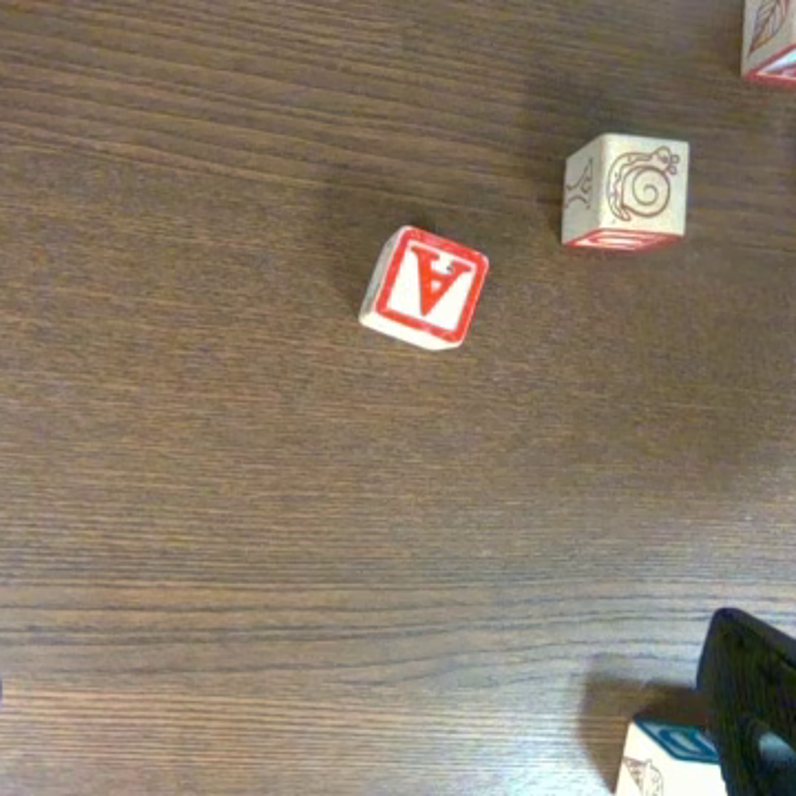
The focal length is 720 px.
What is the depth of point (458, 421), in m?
0.258
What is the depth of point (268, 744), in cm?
24.9
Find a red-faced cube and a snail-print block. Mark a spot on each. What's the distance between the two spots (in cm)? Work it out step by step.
Red-faced cube: at (427, 279), depth ≈ 22.3 cm
Snail-print block: at (624, 184), depth ≈ 23.2 cm
Difference across the image ≈ 7.2 cm
Depth difference = 23.2 − 22.3 = 0.9 cm
Distance = √(difference across the image² + depth difference²) = √(7.2² + 0.9²) = 7.3 cm
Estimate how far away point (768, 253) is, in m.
0.274
